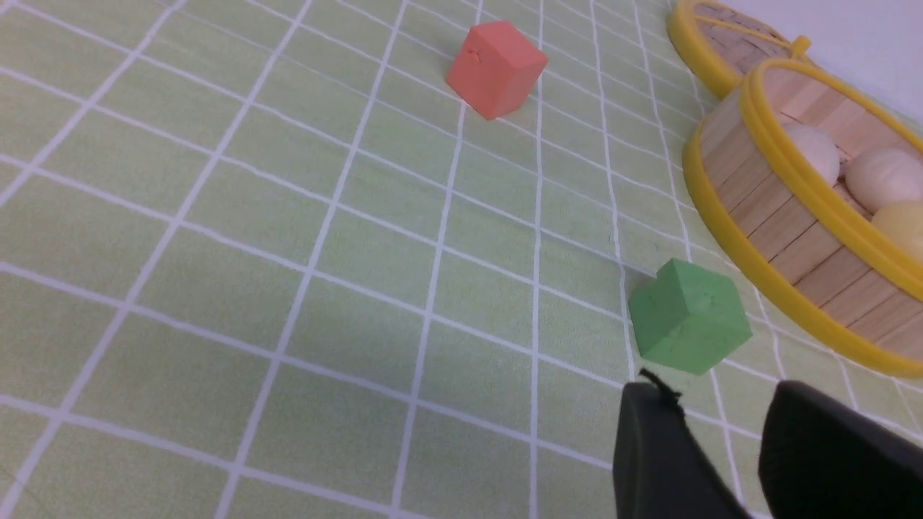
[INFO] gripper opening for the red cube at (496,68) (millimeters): 48
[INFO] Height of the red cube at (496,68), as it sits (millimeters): 37
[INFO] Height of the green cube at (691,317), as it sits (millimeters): 34
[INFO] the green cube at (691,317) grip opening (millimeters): 54
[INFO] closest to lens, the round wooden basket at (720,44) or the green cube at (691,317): green cube
